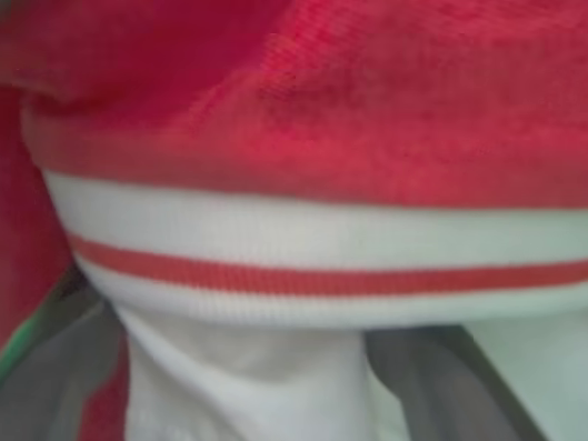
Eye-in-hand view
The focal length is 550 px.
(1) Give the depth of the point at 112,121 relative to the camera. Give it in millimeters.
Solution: 71 millimeters
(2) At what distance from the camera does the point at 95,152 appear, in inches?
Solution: 2.8 inches
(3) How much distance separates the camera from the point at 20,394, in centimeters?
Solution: 6.8 centimeters
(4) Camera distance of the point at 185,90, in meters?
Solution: 0.071 meters
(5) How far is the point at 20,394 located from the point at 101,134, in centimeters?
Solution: 3.6 centimeters
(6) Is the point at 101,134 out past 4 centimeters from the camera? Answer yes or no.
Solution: yes
